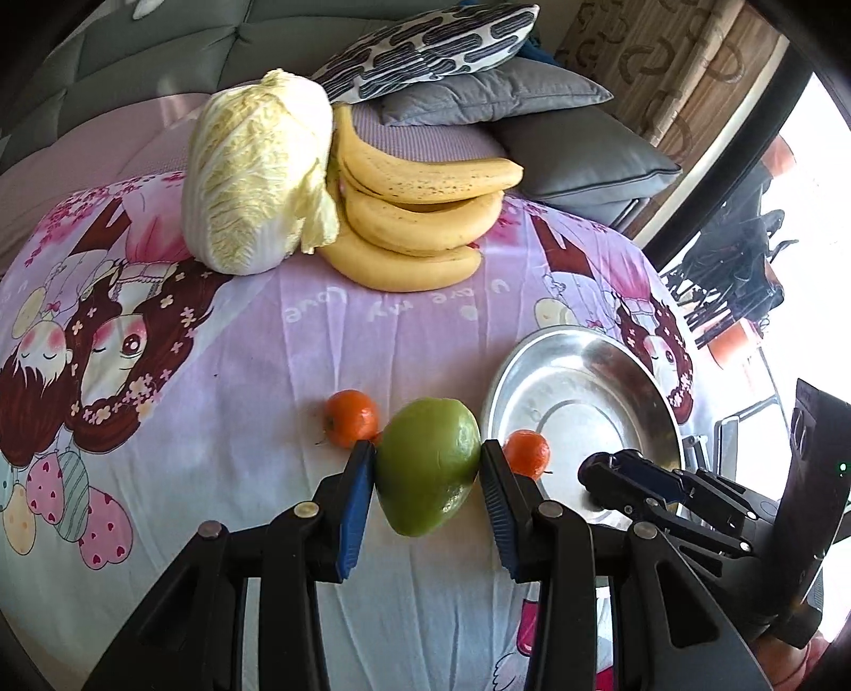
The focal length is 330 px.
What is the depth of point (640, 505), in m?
0.130
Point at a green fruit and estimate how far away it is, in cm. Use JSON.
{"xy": [426, 461], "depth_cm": 10.5}
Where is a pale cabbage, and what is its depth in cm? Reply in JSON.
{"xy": [255, 195], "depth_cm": 16.1}
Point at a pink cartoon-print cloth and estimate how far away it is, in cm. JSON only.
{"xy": [178, 385], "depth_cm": 19.0}
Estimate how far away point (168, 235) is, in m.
0.243
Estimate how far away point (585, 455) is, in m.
0.256
